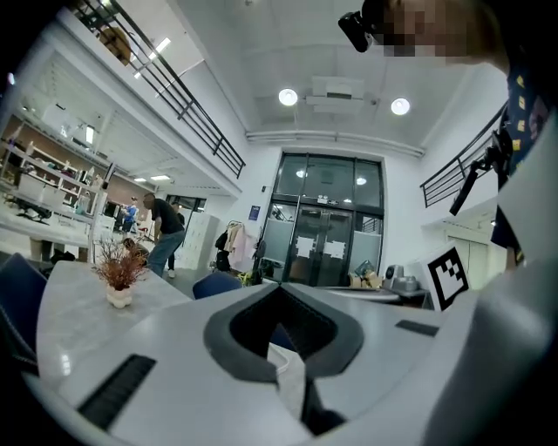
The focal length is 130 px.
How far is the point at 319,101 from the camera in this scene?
2.83 metres

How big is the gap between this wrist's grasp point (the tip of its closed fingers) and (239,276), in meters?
3.32

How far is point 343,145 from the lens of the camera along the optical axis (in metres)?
3.67

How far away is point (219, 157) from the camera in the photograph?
10.847ft

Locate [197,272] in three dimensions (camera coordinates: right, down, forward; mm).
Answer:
(-2205, 1409, 3137)

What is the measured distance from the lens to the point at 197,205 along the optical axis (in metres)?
4.94

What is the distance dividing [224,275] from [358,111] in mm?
4822

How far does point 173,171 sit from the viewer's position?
10.777 feet

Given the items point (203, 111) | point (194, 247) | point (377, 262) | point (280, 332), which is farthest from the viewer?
point (194, 247)

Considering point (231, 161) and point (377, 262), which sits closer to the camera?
point (377, 262)

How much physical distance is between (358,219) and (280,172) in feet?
9.59

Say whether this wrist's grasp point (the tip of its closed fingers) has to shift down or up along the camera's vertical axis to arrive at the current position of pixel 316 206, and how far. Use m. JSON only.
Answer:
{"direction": "up", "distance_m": 0.493}

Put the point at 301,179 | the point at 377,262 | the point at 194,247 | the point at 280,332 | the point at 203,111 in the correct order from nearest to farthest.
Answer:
the point at 280,332
the point at 203,111
the point at 377,262
the point at 194,247
the point at 301,179

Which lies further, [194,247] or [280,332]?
[194,247]

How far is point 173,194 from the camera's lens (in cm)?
529.9

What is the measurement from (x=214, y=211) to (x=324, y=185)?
3.76 metres

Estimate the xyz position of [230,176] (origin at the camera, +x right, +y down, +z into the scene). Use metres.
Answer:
(-1.381, -1.288, 3.589)

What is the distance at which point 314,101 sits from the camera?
2.88m

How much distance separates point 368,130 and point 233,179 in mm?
4708

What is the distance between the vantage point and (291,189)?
4.17 metres

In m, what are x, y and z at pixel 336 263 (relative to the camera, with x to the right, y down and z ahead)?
(1.566, 1.165, 3.320)

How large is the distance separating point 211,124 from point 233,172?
5.246 feet

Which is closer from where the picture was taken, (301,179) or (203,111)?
(203,111)

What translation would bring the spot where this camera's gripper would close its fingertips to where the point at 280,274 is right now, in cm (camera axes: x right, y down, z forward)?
(4.7, 150.4, 351.2)

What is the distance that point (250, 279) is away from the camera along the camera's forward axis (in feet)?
9.88

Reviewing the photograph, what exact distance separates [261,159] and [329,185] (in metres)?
2.46

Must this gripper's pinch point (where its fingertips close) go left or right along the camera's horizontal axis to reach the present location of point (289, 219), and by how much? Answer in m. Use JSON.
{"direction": "right", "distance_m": 0.338}
